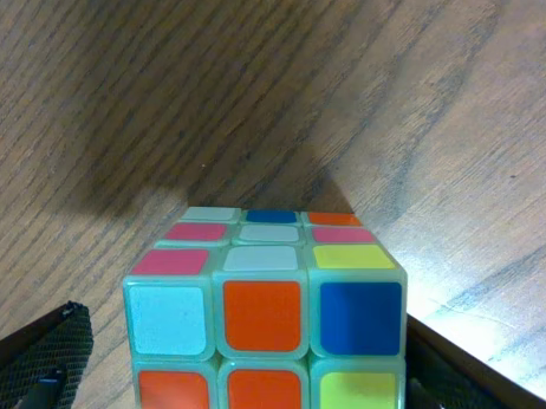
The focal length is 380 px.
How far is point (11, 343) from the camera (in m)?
0.07
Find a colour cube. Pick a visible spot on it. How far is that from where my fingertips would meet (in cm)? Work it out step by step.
Where the fingertips would meet: pixel (232, 337), depth ≈ 9.5 cm
Colour cube: pixel (266, 289), depth ≈ 7.2 cm
Ahead = object depth - fingertip depth = 7.2 - 9.5 = -2.3 cm
Right of the fingertips ≈ 0.7 cm
Down from the fingertips ≈ -1.8 cm
Straight-line distance = sqrt(ahead^2 + right^2 + down^2) = sqrt((-2.3)^2 + 0.7^2 + (-1.8)^2) = 3.0 cm
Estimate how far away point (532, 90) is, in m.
0.11
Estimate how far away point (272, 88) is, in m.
0.12
